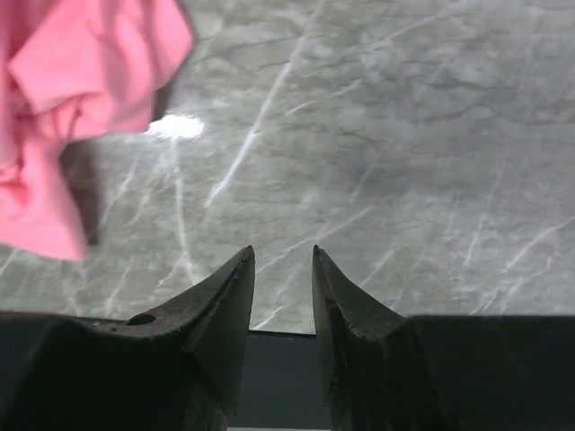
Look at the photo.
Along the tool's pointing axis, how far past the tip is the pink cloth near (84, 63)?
6.5 centimeters.

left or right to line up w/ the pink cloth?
Left.

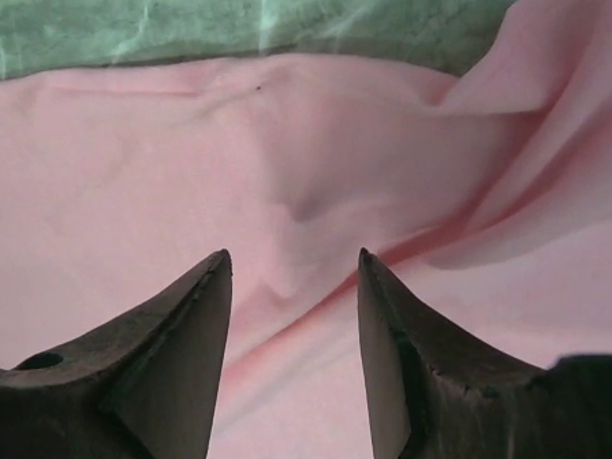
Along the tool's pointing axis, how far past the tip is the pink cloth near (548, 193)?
1.2 centimeters.

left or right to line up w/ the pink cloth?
Right.

